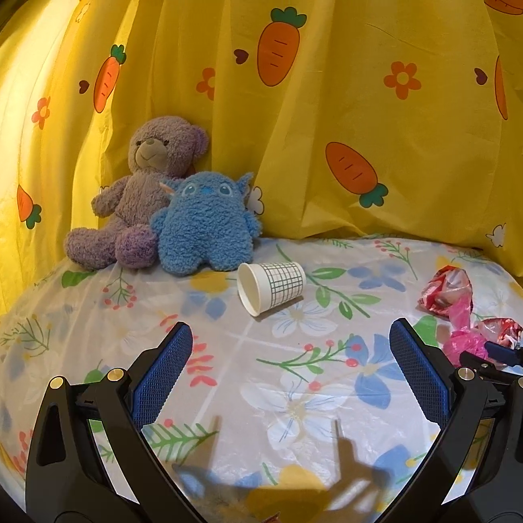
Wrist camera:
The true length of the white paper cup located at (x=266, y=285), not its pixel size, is 9.4 centimeters.
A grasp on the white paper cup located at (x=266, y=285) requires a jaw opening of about 5.7 centimeters.
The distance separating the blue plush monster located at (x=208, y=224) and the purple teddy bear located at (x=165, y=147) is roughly 22.2 centimeters.
